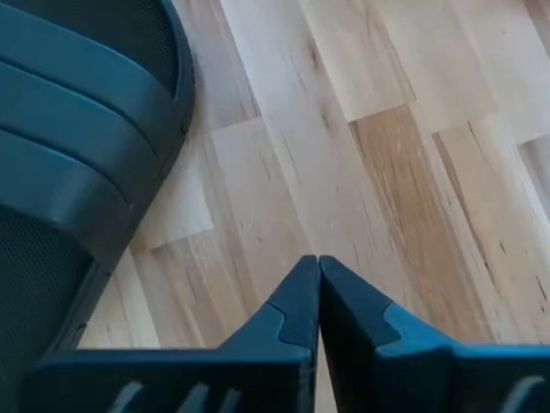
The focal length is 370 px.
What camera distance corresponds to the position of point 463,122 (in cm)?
21.5

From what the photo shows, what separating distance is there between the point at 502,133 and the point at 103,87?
21.4cm

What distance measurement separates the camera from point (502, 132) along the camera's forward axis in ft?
0.706

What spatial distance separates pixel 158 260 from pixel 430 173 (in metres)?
0.157

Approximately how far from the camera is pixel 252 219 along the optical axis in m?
0.200

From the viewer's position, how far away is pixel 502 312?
201 millimetres

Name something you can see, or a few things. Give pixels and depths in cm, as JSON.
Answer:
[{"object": "black slide", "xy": [16, 137], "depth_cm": 14.1}]

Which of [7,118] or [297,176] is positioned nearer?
[7,118]

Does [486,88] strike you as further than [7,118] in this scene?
Yes

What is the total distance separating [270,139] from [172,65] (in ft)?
0.205

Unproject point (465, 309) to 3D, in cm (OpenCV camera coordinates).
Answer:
(10.5, 5.7, 20.0)

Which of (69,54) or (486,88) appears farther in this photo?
(486,88)

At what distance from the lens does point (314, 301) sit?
0.244 ft

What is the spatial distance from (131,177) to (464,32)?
0.211 meters

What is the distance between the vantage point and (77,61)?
0.150 metres

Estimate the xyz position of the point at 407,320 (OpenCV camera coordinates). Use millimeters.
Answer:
(24, 21, 66)

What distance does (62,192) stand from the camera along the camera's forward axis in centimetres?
13.8

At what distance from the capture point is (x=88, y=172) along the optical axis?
5.63 inches
